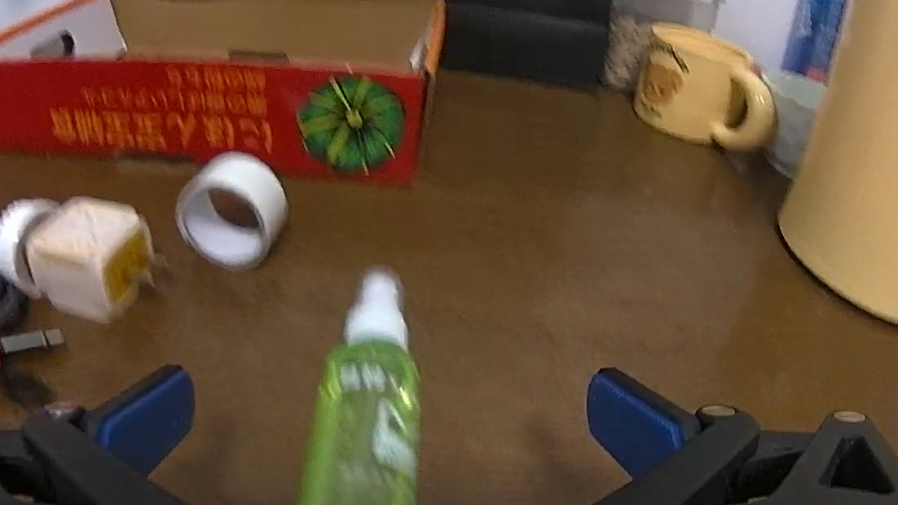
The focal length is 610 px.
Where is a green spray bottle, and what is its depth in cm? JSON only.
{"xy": [361, 466], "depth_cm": 15.6}
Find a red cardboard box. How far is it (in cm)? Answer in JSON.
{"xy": [316, 83], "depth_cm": 31.8}
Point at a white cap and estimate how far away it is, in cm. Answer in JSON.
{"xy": [375, 318], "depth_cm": 21.6}
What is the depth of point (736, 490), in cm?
7.6
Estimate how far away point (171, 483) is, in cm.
17.5
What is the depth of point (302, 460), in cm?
19.0
